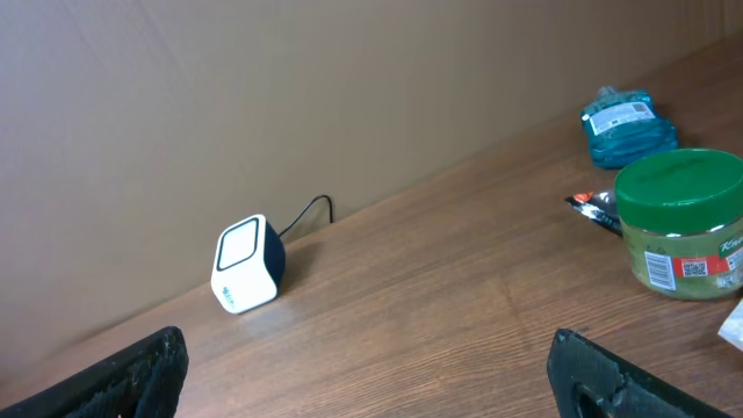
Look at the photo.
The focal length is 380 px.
The green-lidded jar at [679, 187] - right of the hand or not?
Yes

Along the gripper's forward direction, how far do the fingertips have left to the blue bottle at [628, 132]?
330 mm

Measured only along the gripper's pointing direction, how far away from the fingertips is the green-lidded jar at [679, 187]?
146 mm

Must the jaws be moved left so they line up with the blue bottle at [628, 132]?
No

